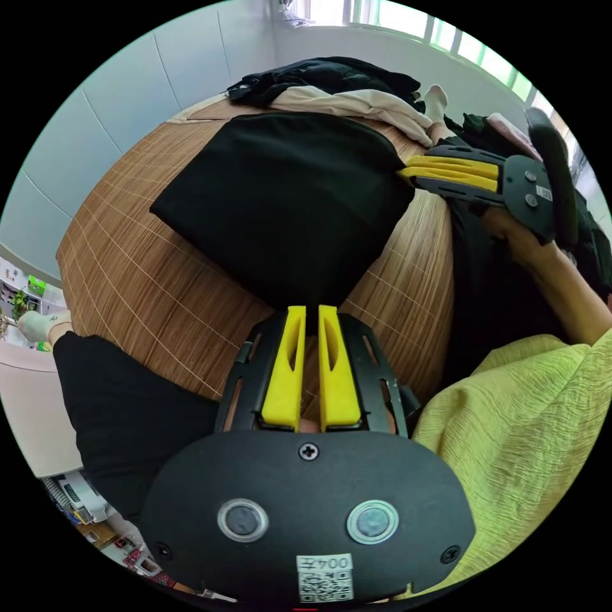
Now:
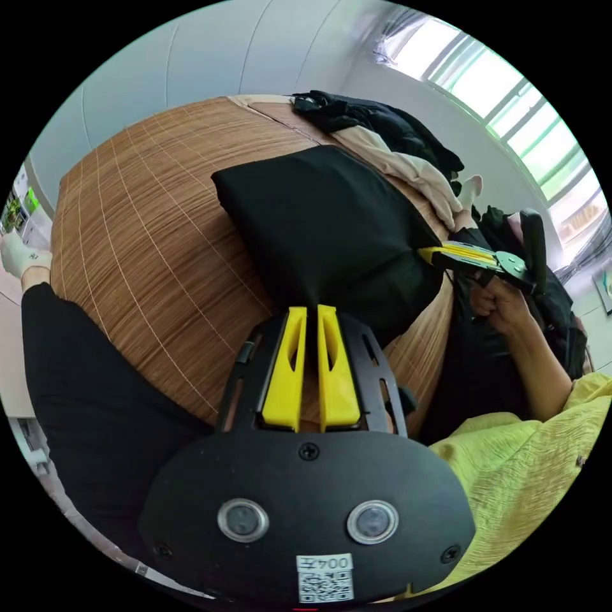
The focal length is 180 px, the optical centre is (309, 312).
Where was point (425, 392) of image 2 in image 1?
[436, 328]
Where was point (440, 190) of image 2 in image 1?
[400, 111]
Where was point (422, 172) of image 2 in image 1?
[373, 101]
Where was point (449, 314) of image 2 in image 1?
[448, 231]
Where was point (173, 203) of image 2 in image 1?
[143, 229]
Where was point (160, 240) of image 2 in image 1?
[141, 259]
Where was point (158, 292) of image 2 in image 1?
[147, 299]
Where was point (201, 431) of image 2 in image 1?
[195, 402]
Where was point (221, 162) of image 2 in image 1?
[172, 177]
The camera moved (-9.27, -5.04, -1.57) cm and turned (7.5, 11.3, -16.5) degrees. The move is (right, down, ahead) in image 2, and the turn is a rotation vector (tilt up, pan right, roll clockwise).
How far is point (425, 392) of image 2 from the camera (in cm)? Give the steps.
Match in image 1: (436, 328)
Lens distortion: too large to triangulate
Depth ~ 28.7 cm
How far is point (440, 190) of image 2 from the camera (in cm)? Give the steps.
Match in image 1: (400, 111)
Lens distortion: too large to triangulate
Depth ~ 45.4 cm
